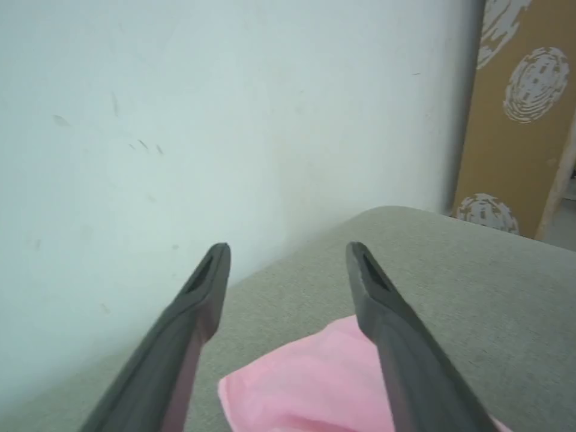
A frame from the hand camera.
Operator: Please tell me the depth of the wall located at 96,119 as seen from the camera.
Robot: 36.5 centimeters
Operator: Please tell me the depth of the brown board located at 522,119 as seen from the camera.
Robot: 75.1 centimeters
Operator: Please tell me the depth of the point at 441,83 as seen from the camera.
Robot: 79.8 centimeters
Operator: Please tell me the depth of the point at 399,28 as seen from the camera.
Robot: 62.3 centimeters
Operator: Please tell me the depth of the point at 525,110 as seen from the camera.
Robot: 72.4 centimeters
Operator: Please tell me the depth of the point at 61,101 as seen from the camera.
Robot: 33.8 centimeters
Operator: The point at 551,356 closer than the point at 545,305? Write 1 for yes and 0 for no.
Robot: 1
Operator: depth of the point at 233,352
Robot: 30.6 centimeters
